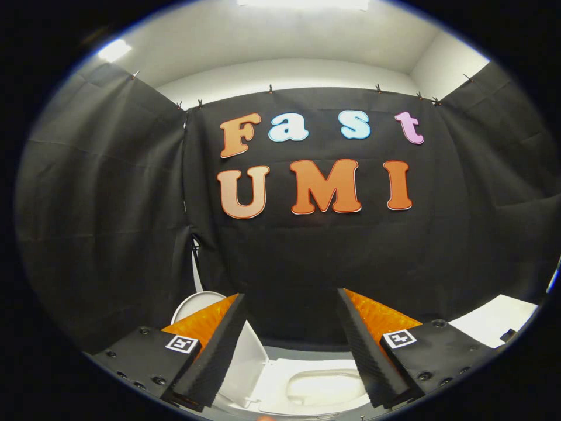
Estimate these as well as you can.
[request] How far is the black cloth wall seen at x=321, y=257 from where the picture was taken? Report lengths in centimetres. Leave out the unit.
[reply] 100.8
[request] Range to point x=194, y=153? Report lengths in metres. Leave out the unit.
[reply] 1.177
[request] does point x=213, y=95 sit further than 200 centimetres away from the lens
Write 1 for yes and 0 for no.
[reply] 0
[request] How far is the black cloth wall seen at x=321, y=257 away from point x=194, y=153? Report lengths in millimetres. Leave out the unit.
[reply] 1119
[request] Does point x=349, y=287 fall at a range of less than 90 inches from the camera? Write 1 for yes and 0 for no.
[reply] 1
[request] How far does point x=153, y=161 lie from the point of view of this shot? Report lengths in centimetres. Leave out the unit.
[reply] 94.0
